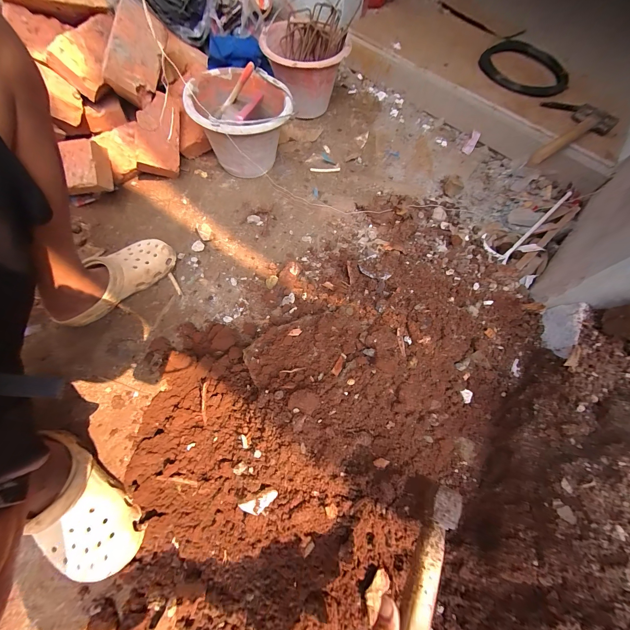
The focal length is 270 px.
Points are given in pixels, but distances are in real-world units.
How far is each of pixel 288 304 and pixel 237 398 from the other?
0.220 metres

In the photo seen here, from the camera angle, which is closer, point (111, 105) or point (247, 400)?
point (247, 400)

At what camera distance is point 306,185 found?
2.452 feet

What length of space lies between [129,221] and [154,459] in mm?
571

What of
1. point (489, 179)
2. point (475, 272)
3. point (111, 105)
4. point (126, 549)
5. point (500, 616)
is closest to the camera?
point (500, 616)

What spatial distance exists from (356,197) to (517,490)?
704 millimetres

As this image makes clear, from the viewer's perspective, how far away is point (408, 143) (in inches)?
33.26

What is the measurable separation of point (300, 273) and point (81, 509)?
0.537 metres

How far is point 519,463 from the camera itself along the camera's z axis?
40.4 cm

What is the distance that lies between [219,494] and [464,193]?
90.9 centimetres

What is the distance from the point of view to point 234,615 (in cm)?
34.0

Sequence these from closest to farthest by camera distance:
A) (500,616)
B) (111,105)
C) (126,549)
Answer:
1. (500,616)
2. (126,549)
3. (111,105)

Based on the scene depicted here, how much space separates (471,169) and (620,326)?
22.83 inches

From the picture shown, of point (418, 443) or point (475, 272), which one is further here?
point (475, 272)

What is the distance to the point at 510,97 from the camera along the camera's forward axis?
2.683ft

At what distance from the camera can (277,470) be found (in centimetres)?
34.1

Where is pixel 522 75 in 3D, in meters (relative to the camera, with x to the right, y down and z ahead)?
(0.648, -0.749, 0.835)

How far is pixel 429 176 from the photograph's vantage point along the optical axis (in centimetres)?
79.0

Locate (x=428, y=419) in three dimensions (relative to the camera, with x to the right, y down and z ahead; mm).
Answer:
(187, 172, 440)

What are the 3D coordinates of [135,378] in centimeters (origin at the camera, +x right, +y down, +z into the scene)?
(-34.9, 12.4, 52.1)

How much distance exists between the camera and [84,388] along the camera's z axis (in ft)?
1.663

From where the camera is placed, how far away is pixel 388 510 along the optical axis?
1.207 feet

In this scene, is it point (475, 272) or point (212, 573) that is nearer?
point (212, 573)
